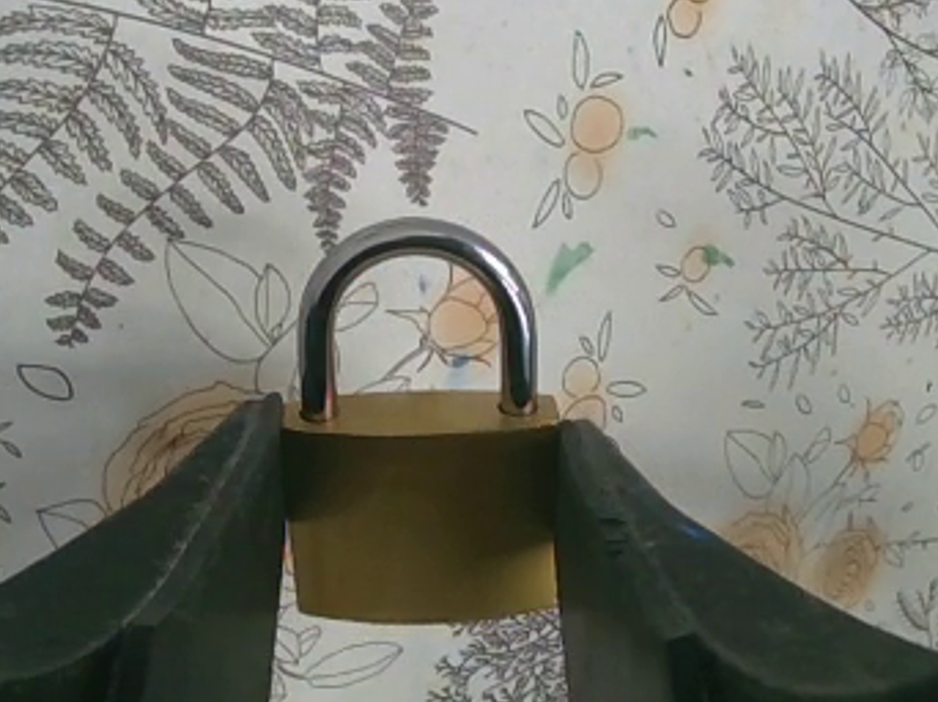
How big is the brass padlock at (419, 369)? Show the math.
Actual span ≈ 5.1 cm
Edge pixels: (419, 220), (419, 621)
Apparent span = 621 − 220 = 401 px
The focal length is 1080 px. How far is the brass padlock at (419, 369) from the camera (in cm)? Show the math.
Distance = focal length × actual span / apparent span = 1080 × 5.1 / 401 = 13.7 cm
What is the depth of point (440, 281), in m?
0.194
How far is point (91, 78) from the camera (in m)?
0.153
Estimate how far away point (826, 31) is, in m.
0.234
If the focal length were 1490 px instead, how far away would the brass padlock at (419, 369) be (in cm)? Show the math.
Distance = focal length × actual span / apparent span = 1490 × 5.1 / 401 = 19.0 cm
